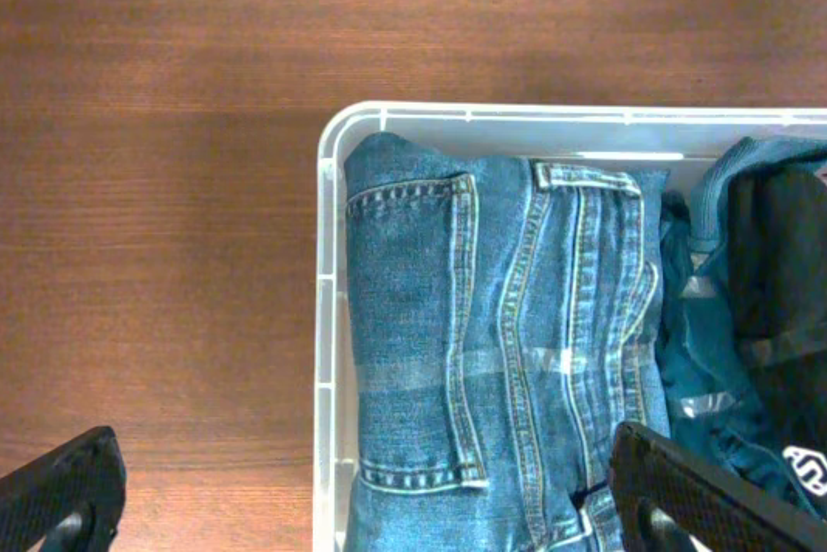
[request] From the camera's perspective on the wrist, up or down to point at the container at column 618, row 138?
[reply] up
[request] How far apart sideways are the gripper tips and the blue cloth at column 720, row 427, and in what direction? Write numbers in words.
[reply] twenty-one centimetres right
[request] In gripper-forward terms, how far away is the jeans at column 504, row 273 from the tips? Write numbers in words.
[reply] seventeen centimetres
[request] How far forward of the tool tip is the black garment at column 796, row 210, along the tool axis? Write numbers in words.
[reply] eighteen centimetres
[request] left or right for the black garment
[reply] right
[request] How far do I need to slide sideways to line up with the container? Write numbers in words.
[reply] thirteen centimetres right
